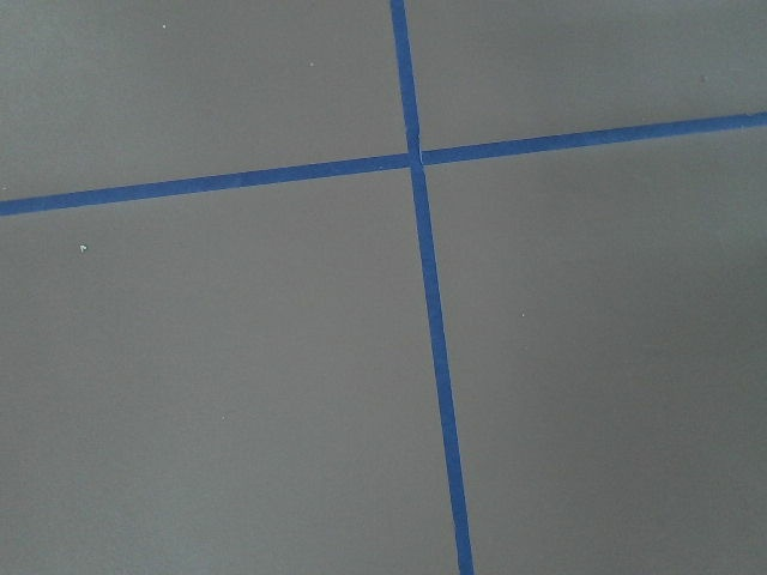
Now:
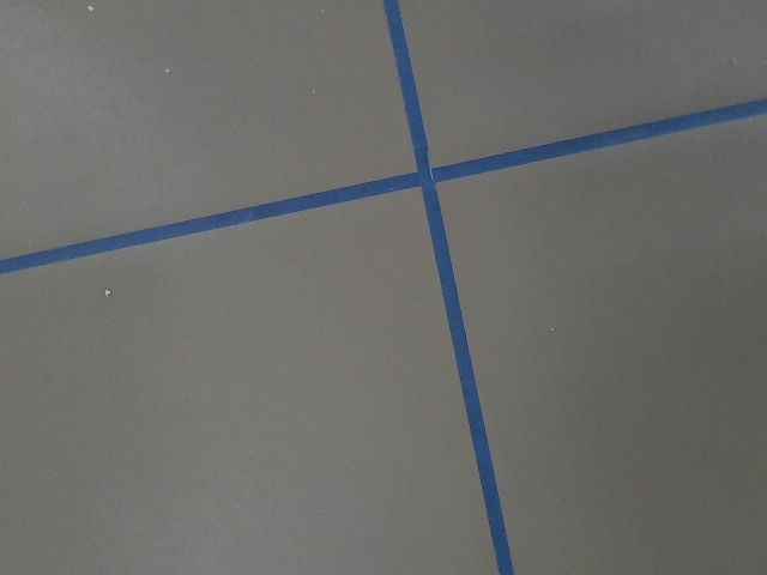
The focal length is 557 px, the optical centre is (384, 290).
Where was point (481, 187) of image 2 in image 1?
[467, 173]
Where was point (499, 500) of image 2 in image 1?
[462, 474]
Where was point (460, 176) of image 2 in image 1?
[448, 161]
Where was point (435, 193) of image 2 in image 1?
[423, 175]
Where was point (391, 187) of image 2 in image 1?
[381, 166]
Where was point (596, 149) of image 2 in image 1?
[576, 147]
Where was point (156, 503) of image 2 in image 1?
[118, 465]
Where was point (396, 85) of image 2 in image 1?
[393, 67]
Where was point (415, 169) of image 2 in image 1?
[405, 150]
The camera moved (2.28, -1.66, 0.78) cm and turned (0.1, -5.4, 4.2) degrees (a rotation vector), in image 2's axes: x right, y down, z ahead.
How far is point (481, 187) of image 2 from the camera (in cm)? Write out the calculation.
Match in image 1: (467, 173)
Lens distortion: small
With the camera's turn undone = (467, 173) rotated by (-0.1, 5.4, -4.2) degrees = (512, 164)
Disparity in x = 512 - 481 = 31 px
Pixels from centre = 512 - 384 = 128 px
Depth = (focal length * move right - pixels from centre * move ahead) / disparity = (557 * 2.28 - 128 * 0.78) / 31 = (1269.96 - 99.84) / 31 = 1170.12 / 31 = 37.7 cm
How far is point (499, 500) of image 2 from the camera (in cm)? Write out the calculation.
Match in image 1: (462, 474)
Lens distortion: small
With the camera's turn undone = (462, 474) rotated by (-0.1, 5.4, -4.2) degrees = (530, 470)
Disparity in x = 530 - 499 = 31 px
Pixels from centre = 530 - 384 = 146 px
Depth = (focal length * move right - pixels from centre * move ahead) / disparity = (557 * 2.28 - 146 * 0.78) / 31 = (1269.96 - 113.88) / 31 = 1156.08 / 31 = 37.3 cm
